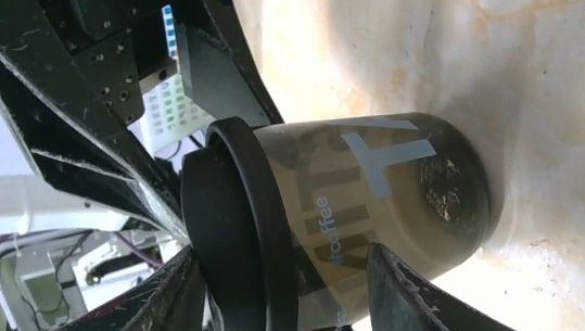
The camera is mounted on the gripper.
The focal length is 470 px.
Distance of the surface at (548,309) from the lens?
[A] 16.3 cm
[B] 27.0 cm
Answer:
A
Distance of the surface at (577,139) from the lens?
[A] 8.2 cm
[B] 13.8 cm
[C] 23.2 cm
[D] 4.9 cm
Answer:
B
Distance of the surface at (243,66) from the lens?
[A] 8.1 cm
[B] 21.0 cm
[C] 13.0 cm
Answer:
B
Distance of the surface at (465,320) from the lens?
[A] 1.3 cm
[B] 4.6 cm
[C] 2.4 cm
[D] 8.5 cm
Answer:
D
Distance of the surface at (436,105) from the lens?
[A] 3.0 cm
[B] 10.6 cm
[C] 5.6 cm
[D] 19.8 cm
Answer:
D
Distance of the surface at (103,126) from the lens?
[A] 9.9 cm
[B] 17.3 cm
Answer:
B
